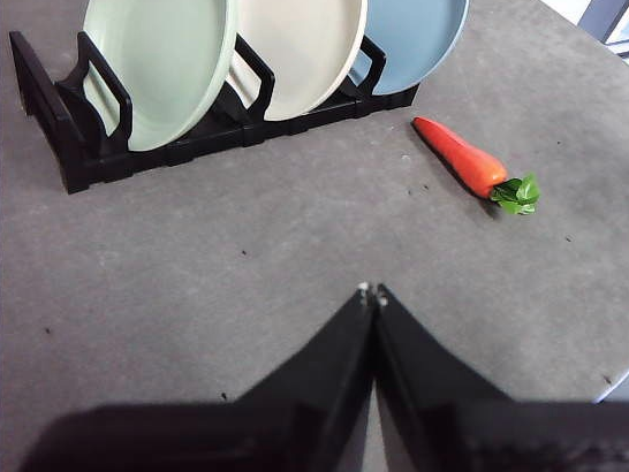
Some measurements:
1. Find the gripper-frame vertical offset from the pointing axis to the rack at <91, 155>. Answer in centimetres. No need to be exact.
down 5 centimetres
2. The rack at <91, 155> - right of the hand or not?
no
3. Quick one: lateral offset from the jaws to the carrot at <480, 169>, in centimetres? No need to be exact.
right 12 centimetres
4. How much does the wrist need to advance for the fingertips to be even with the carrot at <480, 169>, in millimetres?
420 millimetres
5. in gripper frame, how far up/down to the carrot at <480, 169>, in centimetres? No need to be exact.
down 10 centimetres
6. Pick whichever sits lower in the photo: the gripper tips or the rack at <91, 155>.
the gripper tips
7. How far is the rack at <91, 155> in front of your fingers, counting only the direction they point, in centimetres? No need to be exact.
30 centimetres
